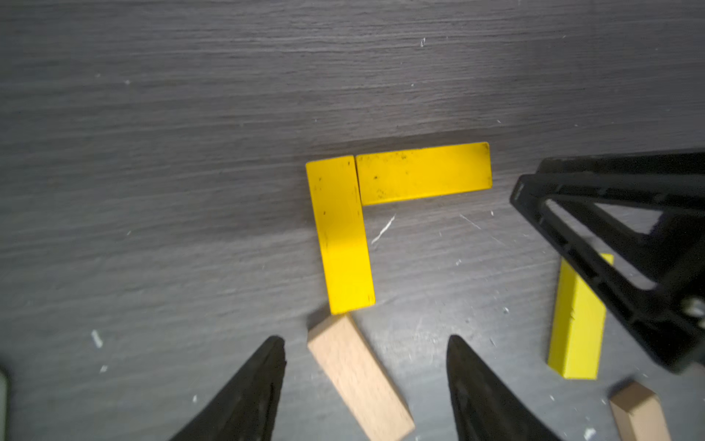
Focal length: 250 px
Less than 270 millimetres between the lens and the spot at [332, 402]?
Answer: yep
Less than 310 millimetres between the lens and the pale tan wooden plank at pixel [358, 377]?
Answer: yep
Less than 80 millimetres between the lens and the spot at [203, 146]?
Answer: nope
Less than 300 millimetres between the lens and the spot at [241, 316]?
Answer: yep
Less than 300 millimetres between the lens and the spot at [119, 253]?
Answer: yep
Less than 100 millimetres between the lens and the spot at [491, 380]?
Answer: yep
